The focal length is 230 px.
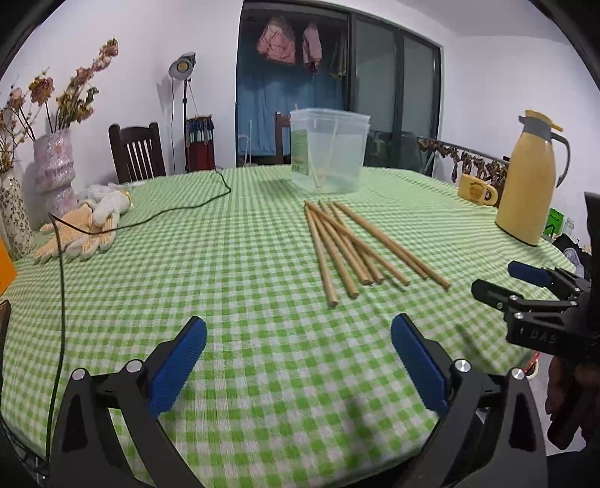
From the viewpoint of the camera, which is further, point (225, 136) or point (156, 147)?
point (225, 136)

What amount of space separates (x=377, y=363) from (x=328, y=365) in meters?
0.034

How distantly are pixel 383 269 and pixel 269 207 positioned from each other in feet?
0.736

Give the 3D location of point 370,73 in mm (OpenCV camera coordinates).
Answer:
(766, -1867, 1767)

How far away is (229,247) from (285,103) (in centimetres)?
321.3

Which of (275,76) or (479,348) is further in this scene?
(275,76)

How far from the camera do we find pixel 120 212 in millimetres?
346

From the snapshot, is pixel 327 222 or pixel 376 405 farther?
pixel 327 222

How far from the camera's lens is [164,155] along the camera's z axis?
1402mm

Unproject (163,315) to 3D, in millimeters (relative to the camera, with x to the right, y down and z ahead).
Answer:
(-111, 52, 165)

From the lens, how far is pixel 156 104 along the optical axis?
118.9cm

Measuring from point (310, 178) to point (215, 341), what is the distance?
0.389 meters

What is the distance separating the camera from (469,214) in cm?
43.1

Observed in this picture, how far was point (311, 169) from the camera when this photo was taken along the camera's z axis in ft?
1.471

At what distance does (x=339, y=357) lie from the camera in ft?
0.470

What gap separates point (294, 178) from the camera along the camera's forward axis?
0.529 meters

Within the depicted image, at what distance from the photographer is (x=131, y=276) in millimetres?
206
